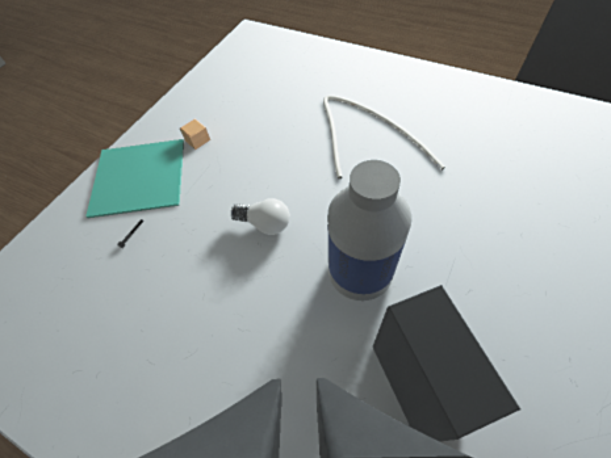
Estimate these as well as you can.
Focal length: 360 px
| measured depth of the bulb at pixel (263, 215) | 32 cm. |
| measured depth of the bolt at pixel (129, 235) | 35 cm. |
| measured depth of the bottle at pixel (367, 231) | 22 cm. |
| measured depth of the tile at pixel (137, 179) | 39 cm. |
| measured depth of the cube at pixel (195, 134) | 40 cm. |
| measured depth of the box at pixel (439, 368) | 19 cm. |
